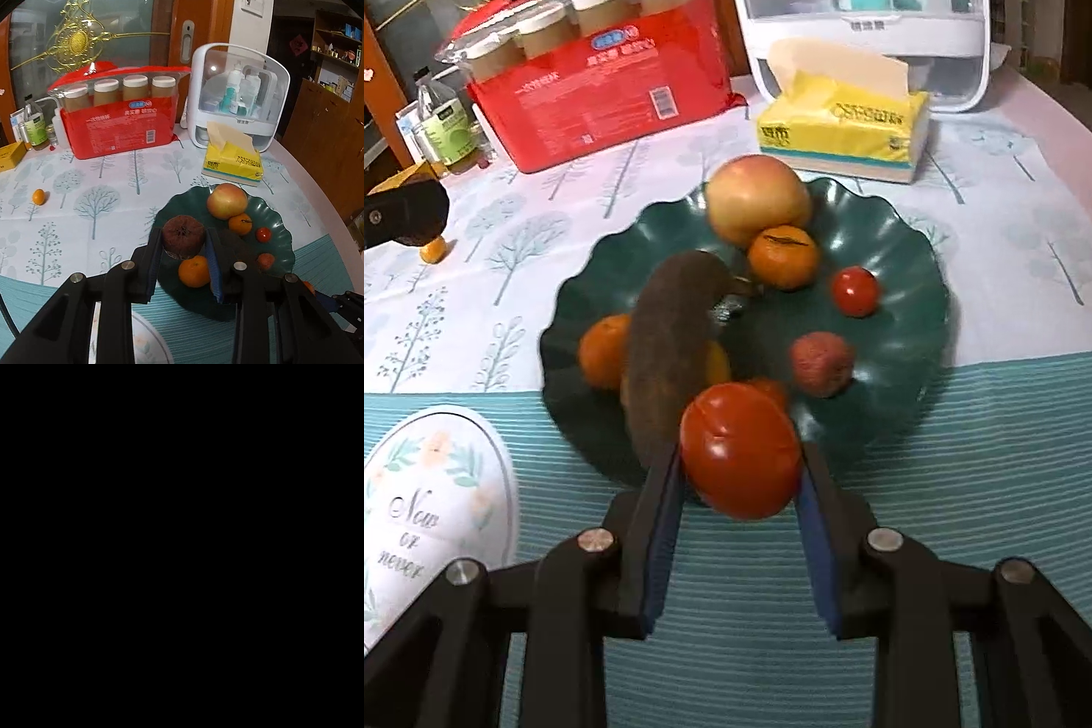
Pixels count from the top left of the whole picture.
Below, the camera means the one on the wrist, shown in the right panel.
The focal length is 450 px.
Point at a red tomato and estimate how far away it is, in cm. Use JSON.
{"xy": [739, 451], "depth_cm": 10.5}
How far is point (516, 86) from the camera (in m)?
0.397
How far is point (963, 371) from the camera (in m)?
0.221
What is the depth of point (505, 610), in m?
0.061
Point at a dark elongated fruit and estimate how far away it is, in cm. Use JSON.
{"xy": [670, 345], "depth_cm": 17.0}
